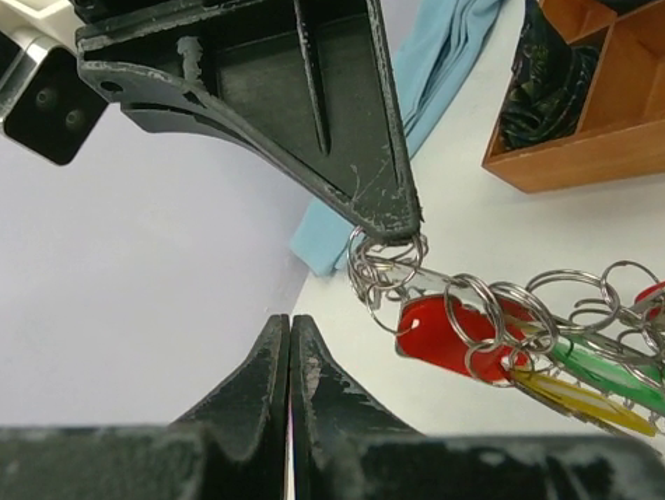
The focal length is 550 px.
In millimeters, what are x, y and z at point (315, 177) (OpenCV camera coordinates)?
(-5, -22, 165)

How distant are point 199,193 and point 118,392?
0.29 m

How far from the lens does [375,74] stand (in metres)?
0.17

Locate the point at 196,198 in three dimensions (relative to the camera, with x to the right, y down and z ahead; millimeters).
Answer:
(-188, -72, 747)

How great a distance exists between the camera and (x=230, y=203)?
2.510 ft

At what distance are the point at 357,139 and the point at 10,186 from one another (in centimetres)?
64.3

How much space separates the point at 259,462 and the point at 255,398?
4.7cm

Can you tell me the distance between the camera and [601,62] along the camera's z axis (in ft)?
1.16

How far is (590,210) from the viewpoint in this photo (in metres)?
0.38

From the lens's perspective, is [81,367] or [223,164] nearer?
[81,367]

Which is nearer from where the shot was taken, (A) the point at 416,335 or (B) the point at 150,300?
(A) the point at 416,335

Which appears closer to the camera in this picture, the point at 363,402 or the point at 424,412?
the point at 363,402

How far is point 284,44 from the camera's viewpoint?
0.18 meters

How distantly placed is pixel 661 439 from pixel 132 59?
289 millimetres

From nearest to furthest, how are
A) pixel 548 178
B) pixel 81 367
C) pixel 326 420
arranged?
pixel 326 420
pixel 548 178
pixel 81 367

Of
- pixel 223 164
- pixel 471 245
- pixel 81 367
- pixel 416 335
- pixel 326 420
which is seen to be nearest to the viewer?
pixel 326 420

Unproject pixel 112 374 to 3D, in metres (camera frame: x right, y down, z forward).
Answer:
(-0.292, 0.166, 0.707)

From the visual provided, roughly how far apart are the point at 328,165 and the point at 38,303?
0.64 m

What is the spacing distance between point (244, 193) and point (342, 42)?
61.6 cm

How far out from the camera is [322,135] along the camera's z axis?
16.6 centimetres

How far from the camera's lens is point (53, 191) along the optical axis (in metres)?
0.68

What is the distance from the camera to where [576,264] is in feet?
1.20

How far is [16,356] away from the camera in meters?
0.66
